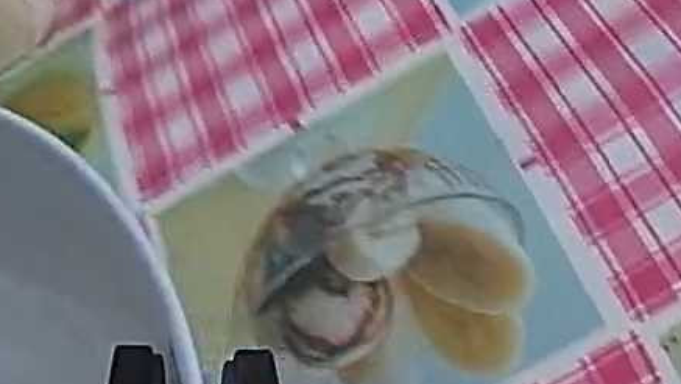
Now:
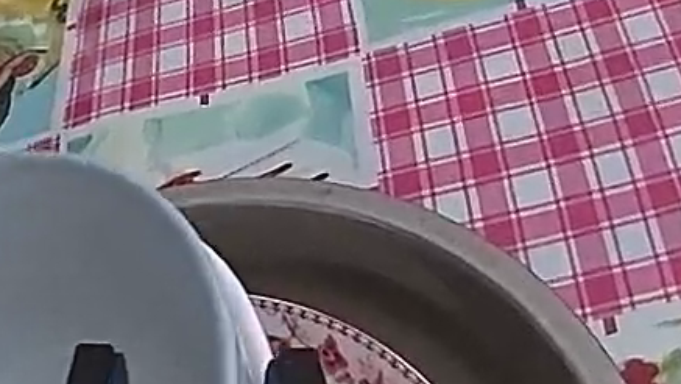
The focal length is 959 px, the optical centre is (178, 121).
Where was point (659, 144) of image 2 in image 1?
out of view
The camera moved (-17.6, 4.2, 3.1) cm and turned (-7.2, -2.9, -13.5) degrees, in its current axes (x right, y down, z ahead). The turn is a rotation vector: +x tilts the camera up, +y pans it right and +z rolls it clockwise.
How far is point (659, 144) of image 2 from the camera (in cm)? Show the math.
In image 1: out of view, so can't triangulate
Depth ≈ 26.9 cm
